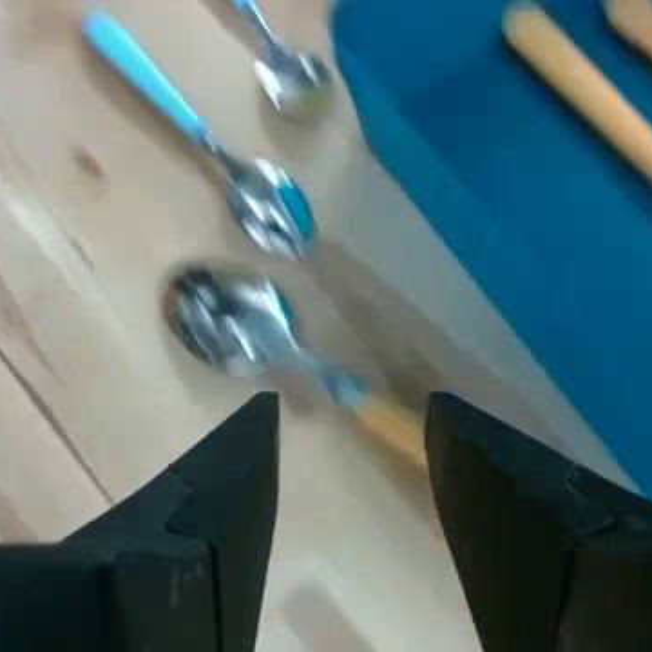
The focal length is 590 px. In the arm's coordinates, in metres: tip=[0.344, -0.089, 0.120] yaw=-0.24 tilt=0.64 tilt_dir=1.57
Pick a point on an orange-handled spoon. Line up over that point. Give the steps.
Orange-handled spoon: at (259, 335)
Where the gripper would land: (393, 448)
Error right in the image: about -0.050 m
Error up in the image: about 0.043 m
Image right, in the arm's axes = (cos(yaw), sin(yaw)) = (cos(-0.24), sin(-0.24)) = (0.971, -0.238)
Image up, in the arm's axes = (-sin(yaw), cos(yaw)) = (0.238, 0.971)
Move = error right * image right + error up * image up = -0.050 * (0.971, -0.238) + 0.043 * (0.238, 0.971) = (-0.038, 0.054) m
Target = tip + move = (0.344, -0.089) + (-0.038, 0.054) = (0.306, -0.035) m
Distance to move = sqrt((-0.038)^2 + 0.054^2) = 0.066 m
Lined up already (within 0.02 m)? 0.066 >= 0.02, so no
